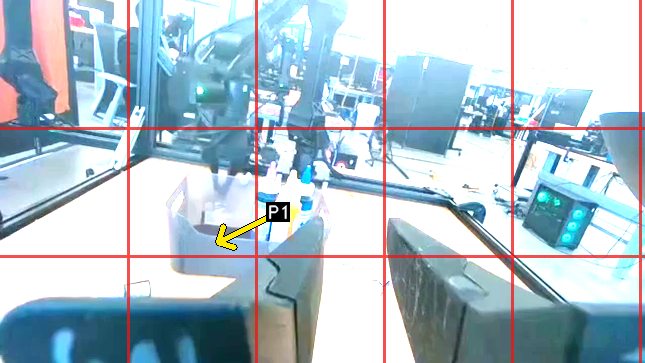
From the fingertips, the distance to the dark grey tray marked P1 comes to 283 millimeters.
